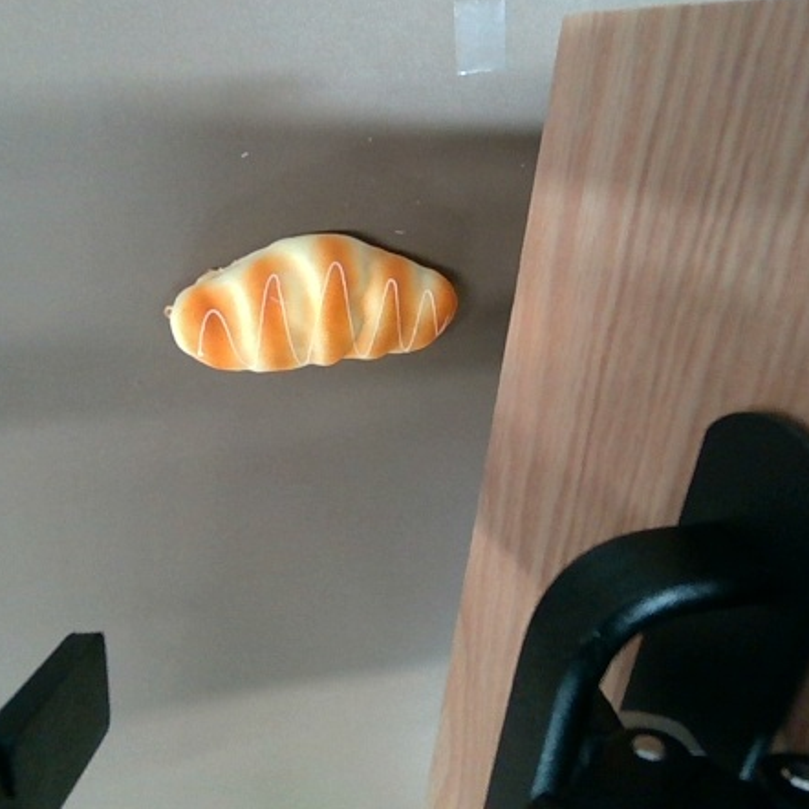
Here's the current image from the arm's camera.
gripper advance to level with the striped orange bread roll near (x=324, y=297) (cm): 16.4
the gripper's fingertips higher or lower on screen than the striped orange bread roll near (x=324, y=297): lower
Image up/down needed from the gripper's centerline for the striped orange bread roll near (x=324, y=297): up
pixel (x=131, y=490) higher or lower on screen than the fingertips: higher
